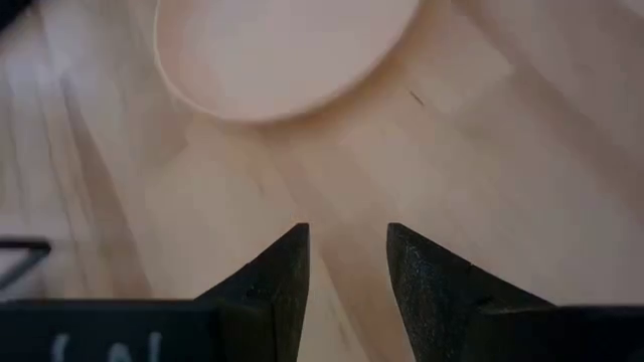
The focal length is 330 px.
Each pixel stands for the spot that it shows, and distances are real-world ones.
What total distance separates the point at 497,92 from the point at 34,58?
0.382 m

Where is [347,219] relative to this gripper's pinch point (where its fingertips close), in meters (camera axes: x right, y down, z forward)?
(0.001, -0.001, 0.054)

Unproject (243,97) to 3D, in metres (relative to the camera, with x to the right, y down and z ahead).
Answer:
(-0.051, -0.055, 0.204)

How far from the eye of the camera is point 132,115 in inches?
9.20

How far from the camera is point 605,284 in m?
0.125

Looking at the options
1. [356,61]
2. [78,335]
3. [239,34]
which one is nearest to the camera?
[78,335]

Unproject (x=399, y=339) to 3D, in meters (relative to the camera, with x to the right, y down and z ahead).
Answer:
(0.033, 0.069, 0.143)

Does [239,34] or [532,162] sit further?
[239,34]

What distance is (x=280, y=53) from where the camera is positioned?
0.663 ft

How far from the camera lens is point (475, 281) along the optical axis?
2.63 inches

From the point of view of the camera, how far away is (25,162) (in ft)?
0.866

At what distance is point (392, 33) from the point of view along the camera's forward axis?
0.593ft

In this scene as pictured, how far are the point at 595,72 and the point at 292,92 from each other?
0.487ft

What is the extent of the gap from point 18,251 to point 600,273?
1.152 feet

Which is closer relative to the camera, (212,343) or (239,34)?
(212,343)

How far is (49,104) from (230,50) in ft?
0.587

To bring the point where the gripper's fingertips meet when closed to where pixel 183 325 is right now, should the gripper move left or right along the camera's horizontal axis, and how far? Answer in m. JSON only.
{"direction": "left", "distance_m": 0.025}

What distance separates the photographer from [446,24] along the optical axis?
0.565ft

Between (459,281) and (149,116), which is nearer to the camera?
(459,281)

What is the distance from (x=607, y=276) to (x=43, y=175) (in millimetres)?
356

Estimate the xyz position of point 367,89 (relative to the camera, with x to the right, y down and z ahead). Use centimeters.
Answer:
(2.4, -5.1, 17.7)

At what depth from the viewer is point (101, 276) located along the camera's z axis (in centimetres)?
20.6

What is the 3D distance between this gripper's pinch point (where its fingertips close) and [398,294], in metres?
0.023

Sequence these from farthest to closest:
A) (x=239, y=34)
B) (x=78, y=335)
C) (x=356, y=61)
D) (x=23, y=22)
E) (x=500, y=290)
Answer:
(x=23, y=22)
(x=239, y=34)
(x=356, y=61)
(x=500, y=290)
(x=78, y=335)

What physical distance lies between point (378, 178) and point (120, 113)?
0.656 ft

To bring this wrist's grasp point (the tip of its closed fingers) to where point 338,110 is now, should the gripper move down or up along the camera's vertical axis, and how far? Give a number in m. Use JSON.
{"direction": "up", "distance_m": 0.060}

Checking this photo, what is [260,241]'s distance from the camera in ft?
0.578
